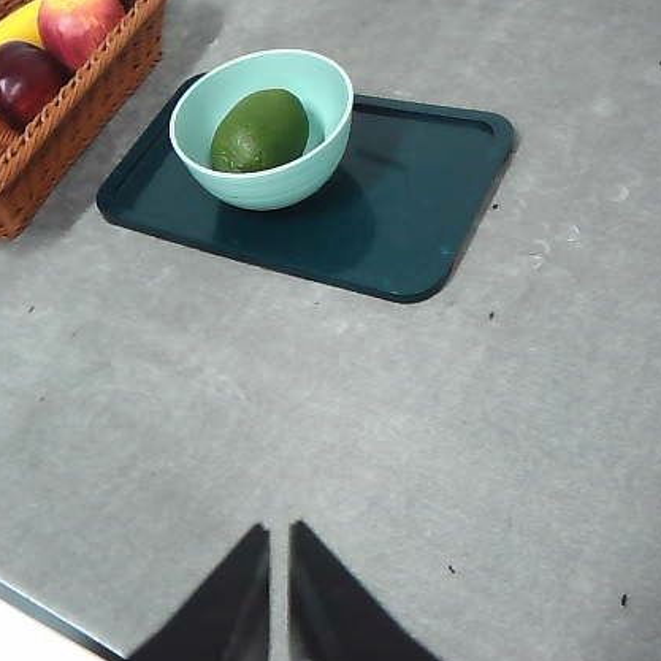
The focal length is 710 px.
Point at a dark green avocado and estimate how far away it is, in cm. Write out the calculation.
Pixel: (260, 130)
Edges: (216, 130), (308, 130)
Size in the image = 308 − 216 = 92 px
Actual size ≈ 5.9 cm
Depth = focal length × actual size ÷ size in the image = 710 × 5.9 ÷ 92 = 45.5 cm
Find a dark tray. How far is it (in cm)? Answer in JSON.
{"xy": [406, 205], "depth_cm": 46.4}
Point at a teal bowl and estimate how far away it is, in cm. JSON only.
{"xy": [260, 181], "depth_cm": 42.8}
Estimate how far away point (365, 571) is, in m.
0.346
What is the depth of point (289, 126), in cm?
45.1
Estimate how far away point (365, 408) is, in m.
0.395
